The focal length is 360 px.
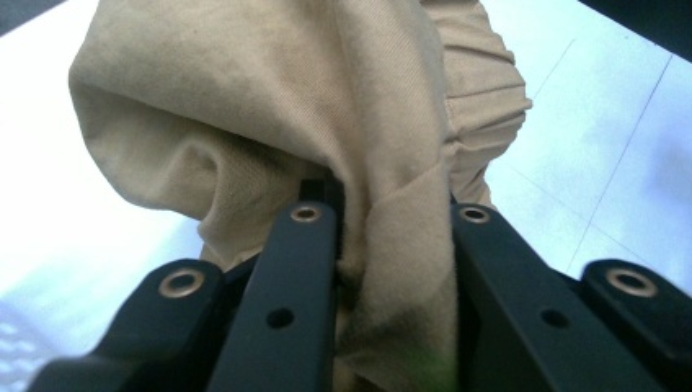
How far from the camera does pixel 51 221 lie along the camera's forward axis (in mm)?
237

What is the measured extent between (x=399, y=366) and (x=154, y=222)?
225 millimetres

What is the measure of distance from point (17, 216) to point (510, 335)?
30.5cm

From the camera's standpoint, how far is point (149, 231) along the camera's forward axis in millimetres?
242

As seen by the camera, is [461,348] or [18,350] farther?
[18,350]

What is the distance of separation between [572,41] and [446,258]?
0.406m

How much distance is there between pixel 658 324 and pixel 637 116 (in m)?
0.381

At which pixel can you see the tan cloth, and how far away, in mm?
[327,123], 81 mm

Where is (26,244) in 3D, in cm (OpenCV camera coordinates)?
(-20.8, 3.1, 22.9)

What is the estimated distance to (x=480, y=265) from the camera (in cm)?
6.4

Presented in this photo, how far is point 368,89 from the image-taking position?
0.074 m

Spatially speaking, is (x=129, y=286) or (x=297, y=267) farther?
(x=129, y=286)

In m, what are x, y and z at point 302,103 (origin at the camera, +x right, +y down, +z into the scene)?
(-0.010, -0.021, 0.081)

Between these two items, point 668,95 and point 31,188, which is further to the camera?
point 668,95

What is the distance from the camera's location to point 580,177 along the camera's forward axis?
0.304 meters

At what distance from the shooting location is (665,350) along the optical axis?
48mm

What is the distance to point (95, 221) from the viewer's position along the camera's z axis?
24.0cm

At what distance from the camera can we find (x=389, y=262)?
0.070 meters
